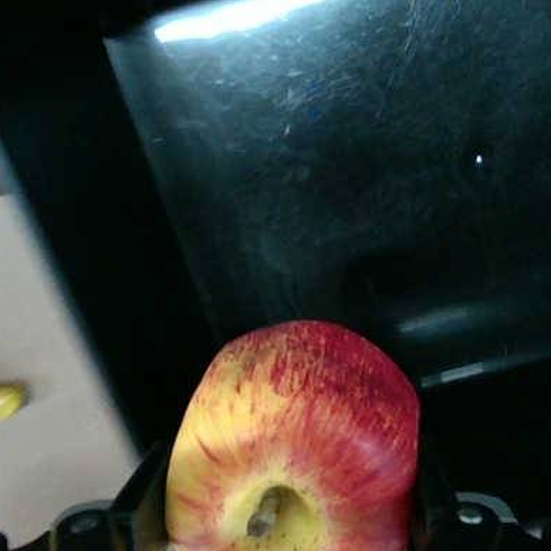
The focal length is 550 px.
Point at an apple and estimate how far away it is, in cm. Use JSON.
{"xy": [291, 472], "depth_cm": 11.9}
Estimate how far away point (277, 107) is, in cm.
24.7
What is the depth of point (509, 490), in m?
0.22
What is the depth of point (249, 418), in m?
0.12
